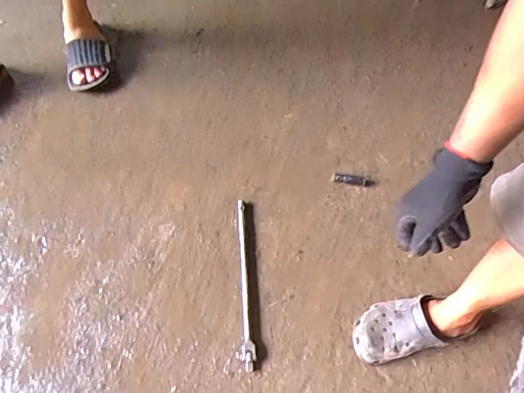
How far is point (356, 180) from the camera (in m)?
1.067
